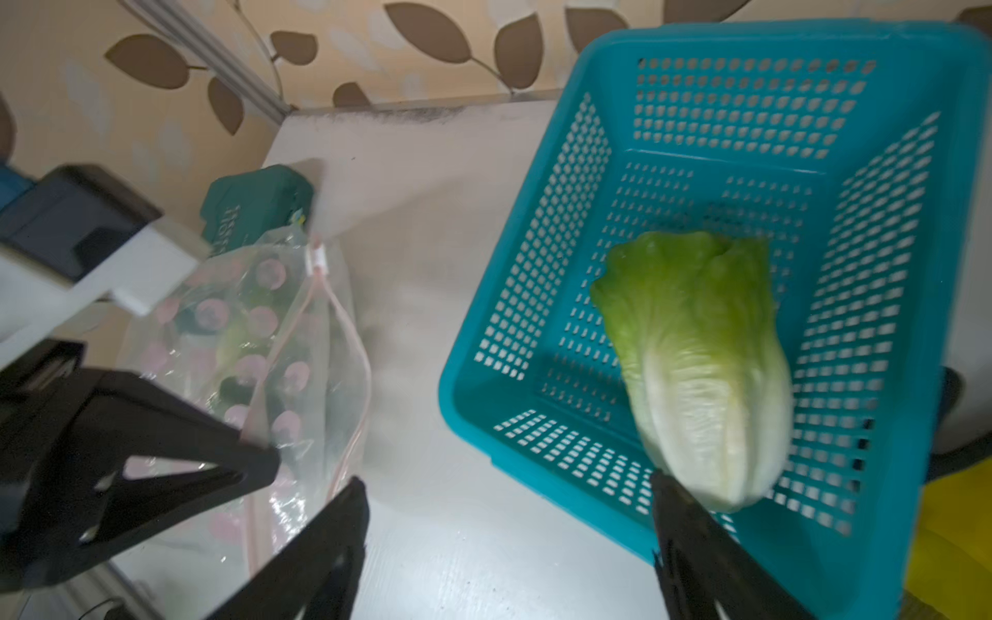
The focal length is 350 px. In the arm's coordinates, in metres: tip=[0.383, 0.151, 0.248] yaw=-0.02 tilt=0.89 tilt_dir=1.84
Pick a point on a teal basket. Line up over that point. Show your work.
Teal basket: at (801, 134)
Spot straight below the gripper: (584, 471)
Error right in the picture ≈ 0.196 m
Error up in the picture ≈ 0.248 m
Picture right, in the arm's axes = (cos(yaw), sin(yaw)) = (cos(-0.02), sin(-0.02)) = (1.000, -0.020)
Picture up, in the arm's axes = (-sin(yaw), cos(yaw)) = (0.020, 1.000)
Move = error right × picture right + error up × picture up = 0.196 × (1.000, -0.020) + 0.248 × (0.020, 1.000) = (0.201, 0.244) m
Target = tip + move = (0.383, 0.151) + (0.201, 0.244) = (0.584, 0.395) m
Length of the move = √(0.201² + 0.244²) = 0.316 m
Already lined up (within 0.02 m)? 0.316 ≥ 0.02, so no
